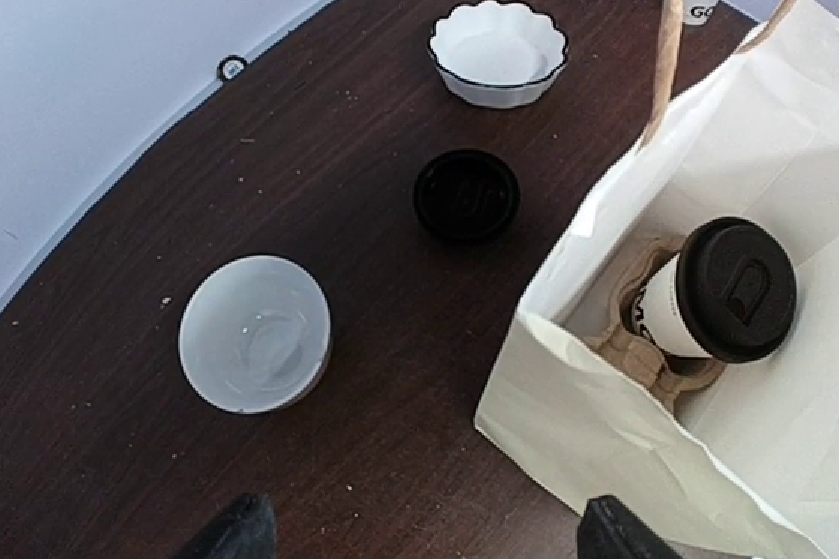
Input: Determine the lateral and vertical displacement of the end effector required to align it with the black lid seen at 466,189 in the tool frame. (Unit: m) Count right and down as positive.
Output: 0.034, 0.033
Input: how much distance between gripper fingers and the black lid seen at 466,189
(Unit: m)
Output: 0.363
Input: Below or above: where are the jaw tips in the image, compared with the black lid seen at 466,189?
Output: below
